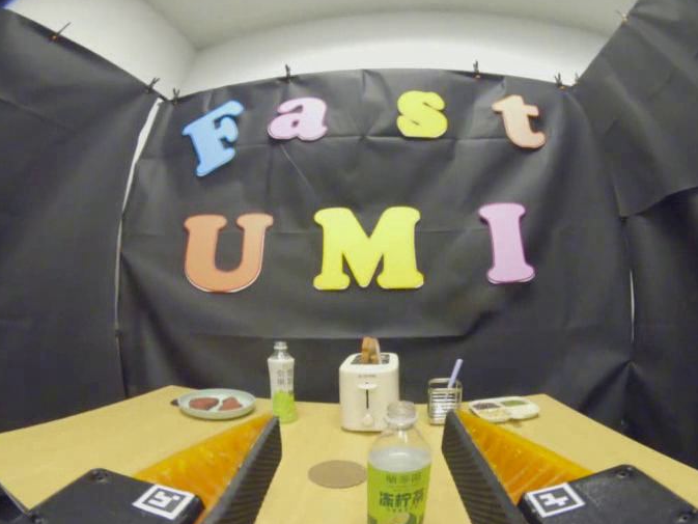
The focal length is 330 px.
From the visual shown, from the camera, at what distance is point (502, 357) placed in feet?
2.905

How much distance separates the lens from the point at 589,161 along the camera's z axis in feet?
3.039

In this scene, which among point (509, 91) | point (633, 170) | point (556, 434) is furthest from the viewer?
point (509, 91)

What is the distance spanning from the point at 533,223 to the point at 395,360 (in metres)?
0.671

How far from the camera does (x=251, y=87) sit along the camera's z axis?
1225mm

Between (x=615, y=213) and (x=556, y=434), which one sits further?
(x=615, y=213)

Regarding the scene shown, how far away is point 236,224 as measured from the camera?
1.075m

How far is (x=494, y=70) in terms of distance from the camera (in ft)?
3.691

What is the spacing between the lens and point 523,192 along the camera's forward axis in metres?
0.963

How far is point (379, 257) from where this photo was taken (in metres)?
1.000

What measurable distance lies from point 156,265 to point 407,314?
2.860 feet

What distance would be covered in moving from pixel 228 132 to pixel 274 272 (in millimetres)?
691

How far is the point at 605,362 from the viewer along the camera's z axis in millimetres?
781

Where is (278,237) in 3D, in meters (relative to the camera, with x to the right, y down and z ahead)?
(-0.225, -0.093, 1.053)

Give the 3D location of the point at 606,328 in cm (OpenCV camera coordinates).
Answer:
(81.7, 22.7, 80.8)

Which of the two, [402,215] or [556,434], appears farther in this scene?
[402,215]

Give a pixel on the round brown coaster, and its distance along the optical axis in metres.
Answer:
(337,473), 0.407 metres

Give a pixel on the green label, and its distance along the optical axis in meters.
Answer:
(398, 476), 0.221 meters

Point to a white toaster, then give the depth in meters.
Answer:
[368, 389], 0.612 meters

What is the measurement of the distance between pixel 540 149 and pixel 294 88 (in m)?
0.990
